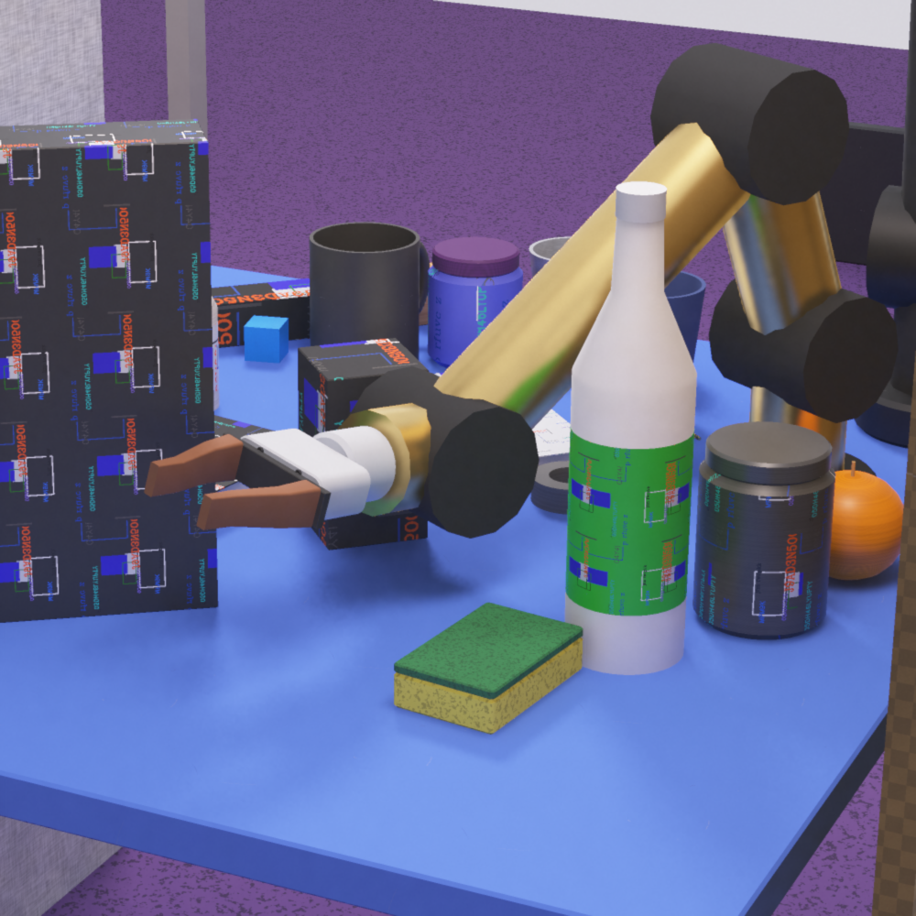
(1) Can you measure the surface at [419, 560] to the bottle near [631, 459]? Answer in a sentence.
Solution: The direct distance between the surface at [419, 560] and the bottle near [631, 459] works out to 0.26 meters.
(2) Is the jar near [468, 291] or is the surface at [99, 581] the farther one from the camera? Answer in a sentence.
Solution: From the camera's viewpoint, the farther of the jar near [468, 291] and the surface at [99, 581] is the jar near [468, 291].
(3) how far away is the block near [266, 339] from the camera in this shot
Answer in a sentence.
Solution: Measured from the camera, the block near [266, 339] is 2.19 meters away.
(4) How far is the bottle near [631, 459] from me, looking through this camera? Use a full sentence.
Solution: The distance between the camera and the bottle near [631, 459] comes out to 1.59 meters.
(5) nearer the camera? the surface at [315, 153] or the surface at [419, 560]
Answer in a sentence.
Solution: Out of the surface at [315, 153] and the surface at [419, 560], closest to the camera is the surface at [419, 560].
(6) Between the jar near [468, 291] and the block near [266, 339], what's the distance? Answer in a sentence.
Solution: distance from the jar near [468, 291] to the block near [266, 339] is roughly 0.18 meters
